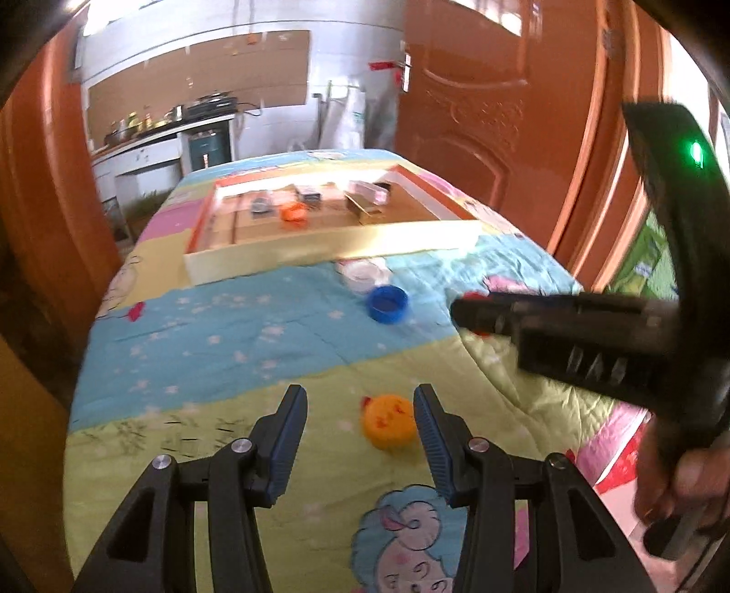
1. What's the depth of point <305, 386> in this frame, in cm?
16.3 centimetres.
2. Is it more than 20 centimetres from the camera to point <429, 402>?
No.
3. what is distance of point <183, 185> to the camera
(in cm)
45.2 centimetres.
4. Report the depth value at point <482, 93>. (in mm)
537 millimetres.
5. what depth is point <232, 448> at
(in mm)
72 millimetres.
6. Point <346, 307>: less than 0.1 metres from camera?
No.
